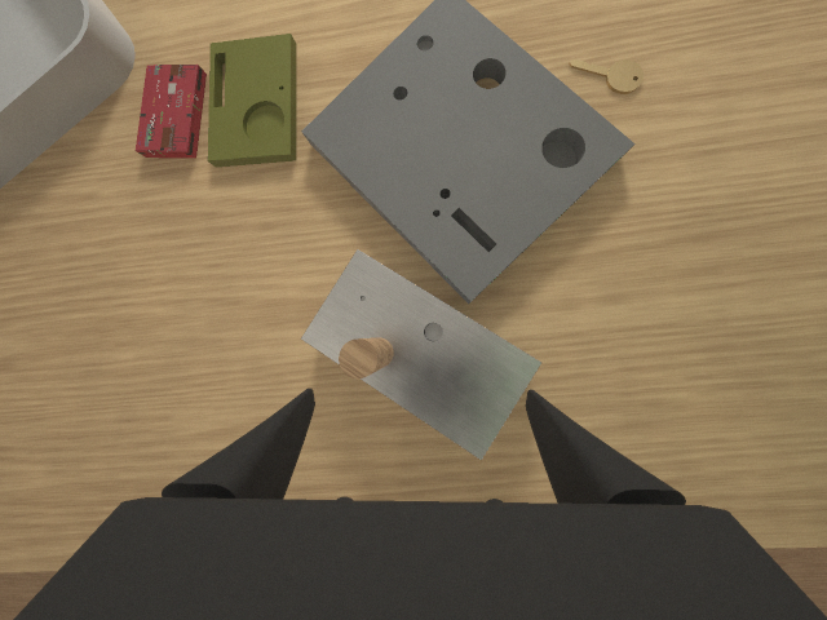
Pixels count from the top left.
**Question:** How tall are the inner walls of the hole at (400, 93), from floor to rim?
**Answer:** 0.009 m

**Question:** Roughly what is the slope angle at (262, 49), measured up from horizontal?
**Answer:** 0 degrees

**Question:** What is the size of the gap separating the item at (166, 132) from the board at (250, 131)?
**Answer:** 0.011 m

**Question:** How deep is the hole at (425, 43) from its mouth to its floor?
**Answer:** 0.005 m

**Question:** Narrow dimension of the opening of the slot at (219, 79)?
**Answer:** 0.010 m

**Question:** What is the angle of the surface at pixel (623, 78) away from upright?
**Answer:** 90 degrees

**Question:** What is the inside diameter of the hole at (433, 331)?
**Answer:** 0.014 m

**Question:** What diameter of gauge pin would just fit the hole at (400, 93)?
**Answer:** 0.012 m

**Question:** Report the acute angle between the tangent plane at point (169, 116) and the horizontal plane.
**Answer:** 0 degrees

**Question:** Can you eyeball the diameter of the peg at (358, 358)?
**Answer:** 0.022 m

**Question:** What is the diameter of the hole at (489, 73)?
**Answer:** 0.026 m

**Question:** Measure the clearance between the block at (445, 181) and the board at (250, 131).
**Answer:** 0.014 m

